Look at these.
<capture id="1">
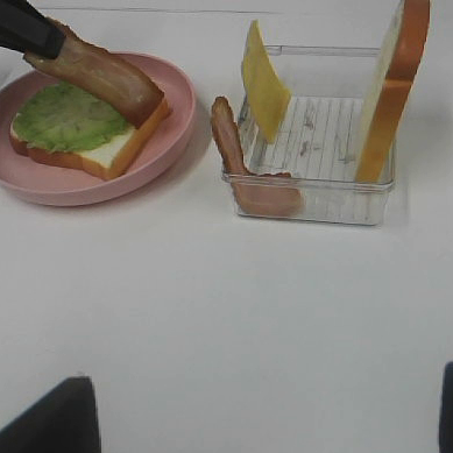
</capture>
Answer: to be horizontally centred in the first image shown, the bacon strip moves right.
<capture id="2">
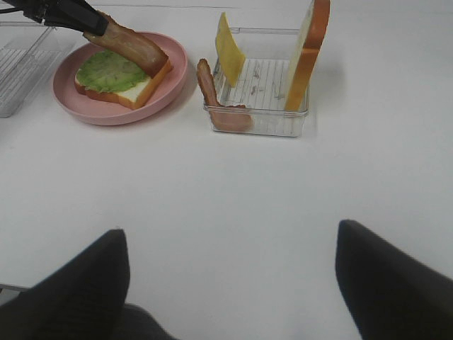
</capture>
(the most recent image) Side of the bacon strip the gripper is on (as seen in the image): right
